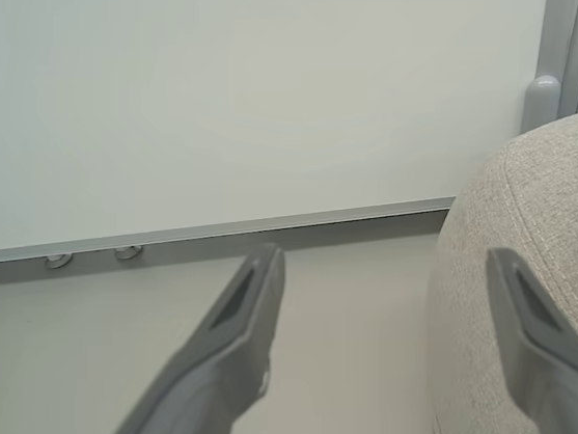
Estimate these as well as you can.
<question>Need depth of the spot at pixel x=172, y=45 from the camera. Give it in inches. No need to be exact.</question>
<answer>21 in</answer>
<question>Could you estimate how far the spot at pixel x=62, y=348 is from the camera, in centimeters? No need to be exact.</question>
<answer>67 cm</answer>
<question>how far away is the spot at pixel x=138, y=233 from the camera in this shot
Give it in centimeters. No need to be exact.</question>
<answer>68 cm</answer>
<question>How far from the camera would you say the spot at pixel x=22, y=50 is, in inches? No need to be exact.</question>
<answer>21 in</answer>
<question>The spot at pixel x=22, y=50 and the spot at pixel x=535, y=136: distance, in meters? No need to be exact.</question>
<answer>0.49 m</answer>
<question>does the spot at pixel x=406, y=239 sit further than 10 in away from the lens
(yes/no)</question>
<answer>yes</answer>
